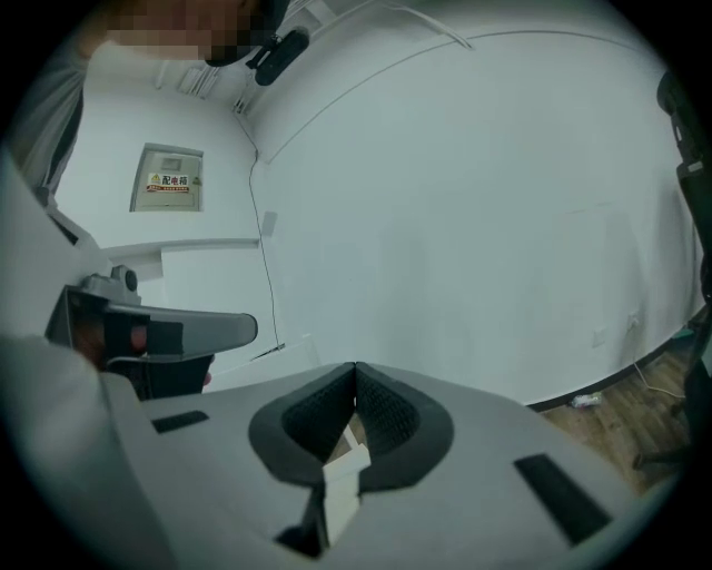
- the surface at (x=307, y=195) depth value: 0.939 m
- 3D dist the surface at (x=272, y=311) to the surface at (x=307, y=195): 0.796 m
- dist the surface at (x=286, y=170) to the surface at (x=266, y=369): 1.217 m
